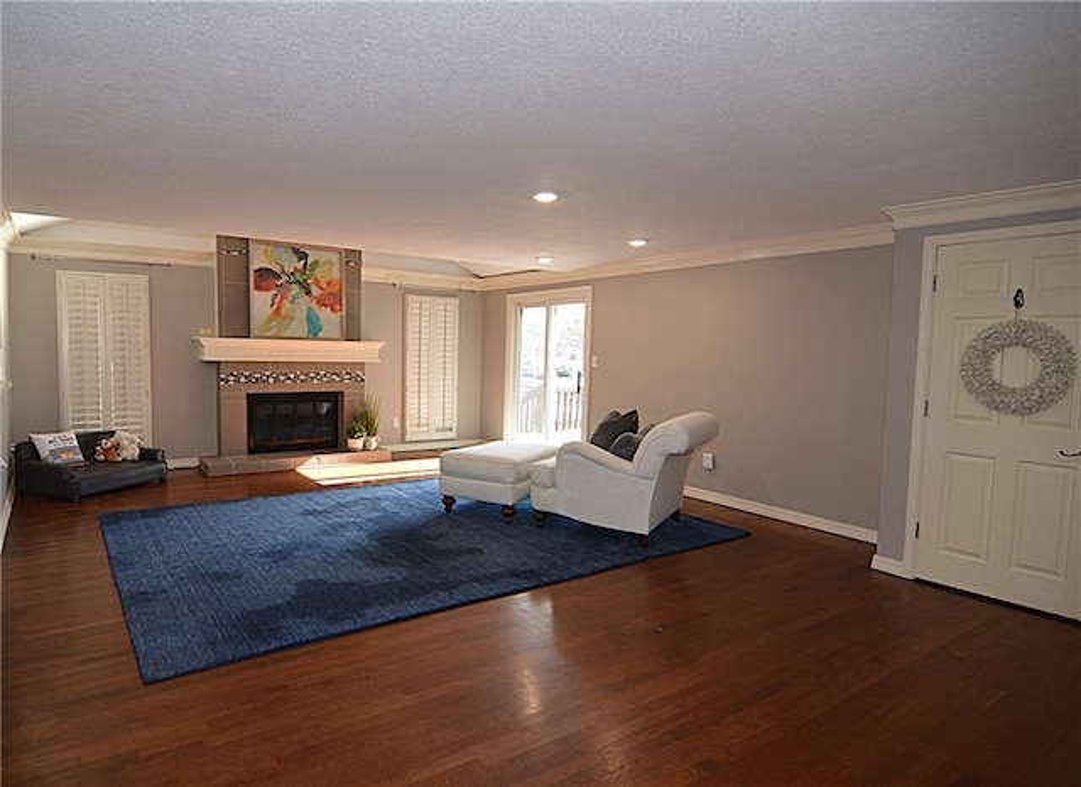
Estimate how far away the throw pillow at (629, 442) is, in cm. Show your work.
Edge pixels: (652, 423), (626, 461)
Actual size ≈ 33.8 cm
Apparent size = √((652 − 626)² + (461 − 423)²) = 46 px
Focal length ≈ 650 px
Distance = focal length × actual size ÷ apparent size = 650 × 33.8 ÷ 46 = 477.6 cm
